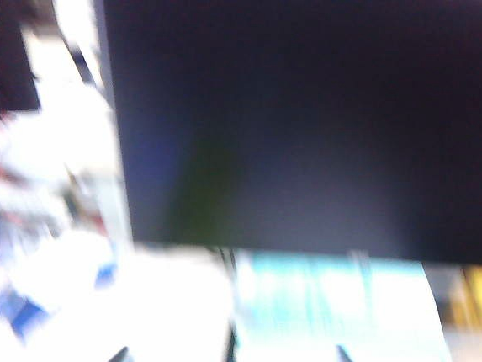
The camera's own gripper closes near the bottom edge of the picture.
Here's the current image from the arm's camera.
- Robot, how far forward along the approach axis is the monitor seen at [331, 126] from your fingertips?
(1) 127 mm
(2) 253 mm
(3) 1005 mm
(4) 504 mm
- (2)
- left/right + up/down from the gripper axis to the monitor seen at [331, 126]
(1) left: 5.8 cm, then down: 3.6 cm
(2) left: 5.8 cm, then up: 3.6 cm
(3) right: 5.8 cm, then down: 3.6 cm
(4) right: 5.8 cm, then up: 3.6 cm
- (3)
